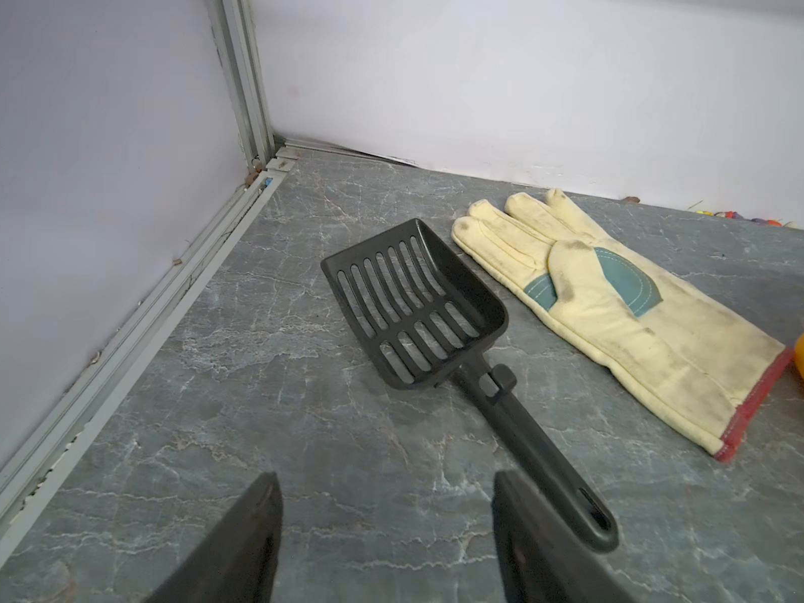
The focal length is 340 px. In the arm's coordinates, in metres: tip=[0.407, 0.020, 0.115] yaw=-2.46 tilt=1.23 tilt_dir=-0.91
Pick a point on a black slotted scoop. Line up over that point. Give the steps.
Black slotted scoop: at (413, 308)
Spot straight below the gripper: (372, 556)
Error right in the picture ~ 0.029 m
Error up in the picture ~ 0.148 m
Picture right, in the arm's axes = (cos(yaw), sin(yaw)) = (cos(-2.46), sin(-2.46)) = (-0.777, -0.630)
Picture up, in the arm's axes = (-sin(yaw), cos(yaw)) = (0.630, -0.777)
Move = error right * picture right + error up * picture up = 0.029 * (-0.777, -0.630) + 0.148 * (0.630, -0.777) = (0.071, -0.133) m
Target = tip + move = (0.407, 0.020) + (0.071, -0.133) = (0.478, -0.113) m
Distance to move = sqrt(0.071**2 + (-0.133)**2) = 0.151 m
Lined up before the move (within 0.02 m)? 0.151 >= 0.02, so no
